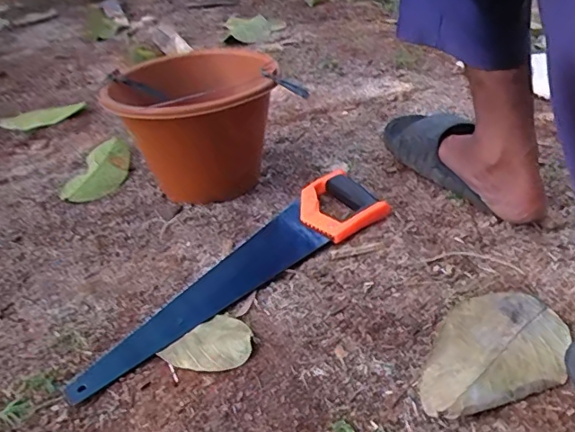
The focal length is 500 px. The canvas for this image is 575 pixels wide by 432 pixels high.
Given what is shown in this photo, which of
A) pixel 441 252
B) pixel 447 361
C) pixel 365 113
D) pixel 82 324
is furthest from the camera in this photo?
pixel 365 113

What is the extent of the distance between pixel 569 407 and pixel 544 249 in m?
0.231

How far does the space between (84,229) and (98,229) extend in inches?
0.78

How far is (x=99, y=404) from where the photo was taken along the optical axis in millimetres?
462

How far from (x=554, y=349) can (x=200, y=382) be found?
33.5cm

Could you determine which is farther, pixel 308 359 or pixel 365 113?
pixel 365 113

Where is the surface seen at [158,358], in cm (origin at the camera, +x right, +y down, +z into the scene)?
(-12.8, 14.1, 49.6)

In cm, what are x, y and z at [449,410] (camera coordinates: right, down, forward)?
(13.5, 16.2, 41.7)

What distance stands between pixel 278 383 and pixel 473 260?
0.285 meters

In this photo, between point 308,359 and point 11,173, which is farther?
point 11,173

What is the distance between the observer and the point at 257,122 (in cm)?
68.8

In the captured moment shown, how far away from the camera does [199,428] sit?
1.423ft

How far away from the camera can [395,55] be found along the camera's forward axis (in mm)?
1276

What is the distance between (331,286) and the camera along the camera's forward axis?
0.575m

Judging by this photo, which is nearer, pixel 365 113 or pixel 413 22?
pixel 413 22

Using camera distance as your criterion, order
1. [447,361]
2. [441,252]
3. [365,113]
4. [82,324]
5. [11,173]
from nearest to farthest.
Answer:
1. [447,361]
2. [82,324]
3. [441,252]
4. [11,173]
5. [365,113]

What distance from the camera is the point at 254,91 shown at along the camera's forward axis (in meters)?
0.654

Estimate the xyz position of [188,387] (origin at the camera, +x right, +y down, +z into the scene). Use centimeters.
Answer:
(-9.3, 16.0, 46.8)

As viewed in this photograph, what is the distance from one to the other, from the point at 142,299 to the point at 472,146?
0.462 metres

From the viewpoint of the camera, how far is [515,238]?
0.636m

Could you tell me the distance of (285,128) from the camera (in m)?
0.962

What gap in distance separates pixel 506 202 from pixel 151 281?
17.91 inches

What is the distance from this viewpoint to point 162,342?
0.513 meters
